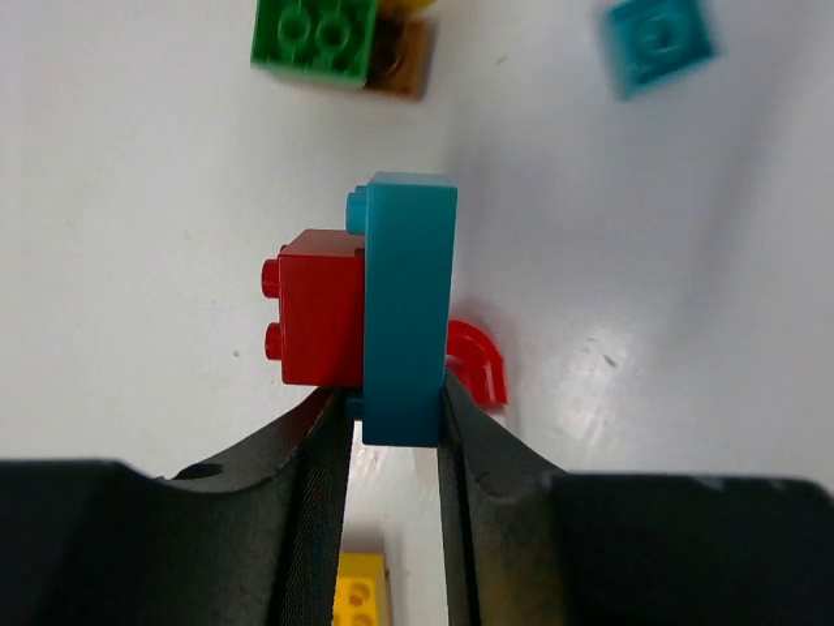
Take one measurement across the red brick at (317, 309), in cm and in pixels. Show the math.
Actual span ≈ 1.9 cm
Endpoints: (279, 309), (362, 309)
Apparent span = 362 − 279 = 83 px
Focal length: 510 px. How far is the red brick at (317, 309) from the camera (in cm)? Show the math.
Depth = focal length × actual span ÷ apparent span = 510 × 1.9 ÷ 83 = 11.7 cm
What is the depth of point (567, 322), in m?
0.226
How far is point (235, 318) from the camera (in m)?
0.255
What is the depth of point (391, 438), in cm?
12.3
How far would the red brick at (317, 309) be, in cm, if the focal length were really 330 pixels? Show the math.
Depth = focal length × actual span ÷ apparent span = 330 × 1.9 ÷ 83 = 7.6 cm
